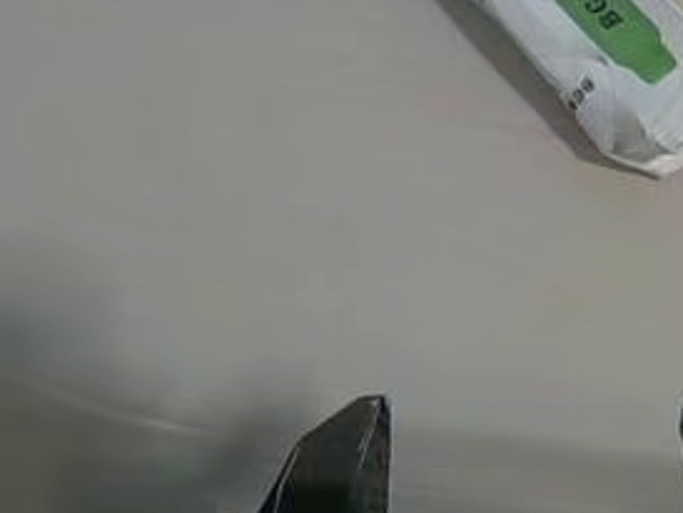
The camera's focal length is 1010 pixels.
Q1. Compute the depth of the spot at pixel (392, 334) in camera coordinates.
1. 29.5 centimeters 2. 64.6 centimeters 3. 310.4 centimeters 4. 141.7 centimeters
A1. 1

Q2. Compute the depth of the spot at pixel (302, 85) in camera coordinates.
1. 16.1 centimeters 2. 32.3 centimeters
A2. 2

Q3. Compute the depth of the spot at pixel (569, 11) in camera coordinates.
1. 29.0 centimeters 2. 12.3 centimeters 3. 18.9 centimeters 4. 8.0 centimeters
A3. 1

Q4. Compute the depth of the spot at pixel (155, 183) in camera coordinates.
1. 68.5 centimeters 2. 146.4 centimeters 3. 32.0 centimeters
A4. 3

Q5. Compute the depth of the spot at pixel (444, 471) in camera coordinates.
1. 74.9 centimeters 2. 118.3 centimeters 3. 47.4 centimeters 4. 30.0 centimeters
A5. 4

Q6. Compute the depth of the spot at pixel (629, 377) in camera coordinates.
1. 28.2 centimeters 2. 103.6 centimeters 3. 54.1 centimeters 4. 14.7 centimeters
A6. 1

